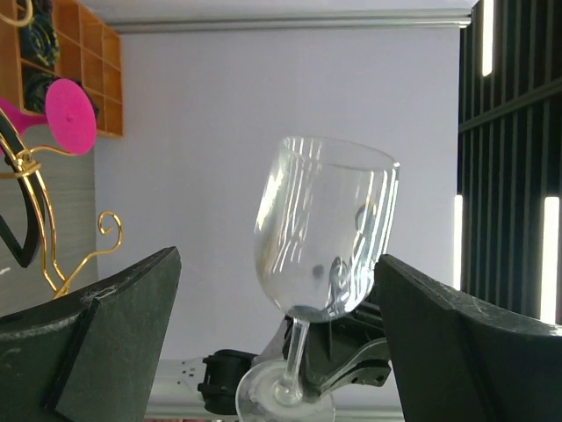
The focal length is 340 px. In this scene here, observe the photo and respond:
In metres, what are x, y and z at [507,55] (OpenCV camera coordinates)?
(1.666, -1.153, 2.496)

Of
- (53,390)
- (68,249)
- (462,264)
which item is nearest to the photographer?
(53,390)

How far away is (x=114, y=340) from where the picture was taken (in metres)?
0.089

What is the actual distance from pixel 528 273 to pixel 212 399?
2500 millimetres

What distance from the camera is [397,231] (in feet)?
2.934

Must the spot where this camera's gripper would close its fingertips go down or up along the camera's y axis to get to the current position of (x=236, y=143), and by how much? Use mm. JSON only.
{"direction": "up", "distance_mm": 197}

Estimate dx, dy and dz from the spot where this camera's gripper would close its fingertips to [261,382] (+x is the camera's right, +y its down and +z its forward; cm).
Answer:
(-1.1, 10.0, 8.4)

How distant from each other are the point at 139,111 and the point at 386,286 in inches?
36.60

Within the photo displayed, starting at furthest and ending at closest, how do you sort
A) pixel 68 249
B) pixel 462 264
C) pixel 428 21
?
1. pixel 462 264
2. pixel 428 21
3. pixel 68 249

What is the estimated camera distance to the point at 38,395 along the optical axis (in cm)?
6.4

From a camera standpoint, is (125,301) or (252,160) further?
(252,160)

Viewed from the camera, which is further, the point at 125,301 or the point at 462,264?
the point at 462,264

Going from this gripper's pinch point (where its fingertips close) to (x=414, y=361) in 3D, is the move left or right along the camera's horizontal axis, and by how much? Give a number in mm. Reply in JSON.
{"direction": "right", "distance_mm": 42}

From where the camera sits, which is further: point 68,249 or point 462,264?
point 462,264

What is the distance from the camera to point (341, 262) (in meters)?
0.158

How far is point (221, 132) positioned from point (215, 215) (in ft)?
0.722

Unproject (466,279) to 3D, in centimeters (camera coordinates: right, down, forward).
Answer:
(166.4, 59.7, 304.9)

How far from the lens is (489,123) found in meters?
2.701

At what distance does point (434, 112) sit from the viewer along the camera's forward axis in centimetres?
87.3

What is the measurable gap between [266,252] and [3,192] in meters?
0.627

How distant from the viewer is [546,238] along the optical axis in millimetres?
2151

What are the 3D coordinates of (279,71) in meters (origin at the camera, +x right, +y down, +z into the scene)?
(-0.003, -0.364, 0.885)

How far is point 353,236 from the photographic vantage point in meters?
0.155

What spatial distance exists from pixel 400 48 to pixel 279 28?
31.4cm

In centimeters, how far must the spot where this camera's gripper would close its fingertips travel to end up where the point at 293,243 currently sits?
1.3

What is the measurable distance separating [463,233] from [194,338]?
2883mm

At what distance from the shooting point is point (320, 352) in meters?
0.266
